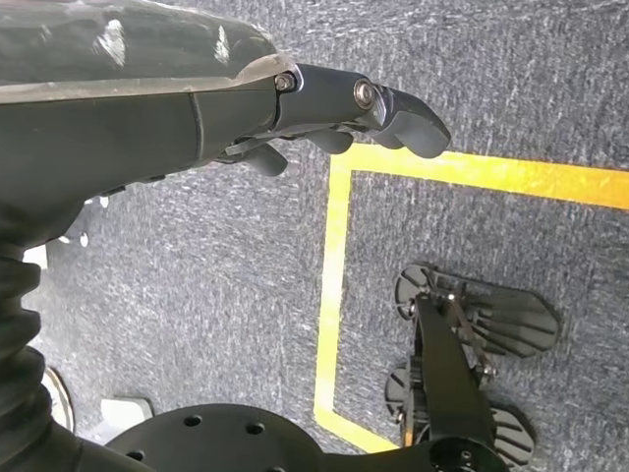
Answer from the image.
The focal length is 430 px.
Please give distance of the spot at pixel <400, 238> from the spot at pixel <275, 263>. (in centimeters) 24.0 centimeters
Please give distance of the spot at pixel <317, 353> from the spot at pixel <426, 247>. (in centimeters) 28.1 centimeters
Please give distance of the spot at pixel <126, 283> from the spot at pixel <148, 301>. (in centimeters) 9.7 centimeters
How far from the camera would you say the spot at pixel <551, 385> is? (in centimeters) 51.5 centimeters, roughly.
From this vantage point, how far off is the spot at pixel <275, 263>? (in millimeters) 741 millimeters or so.
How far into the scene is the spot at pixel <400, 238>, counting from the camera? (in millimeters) The depth is 601 millimeters.
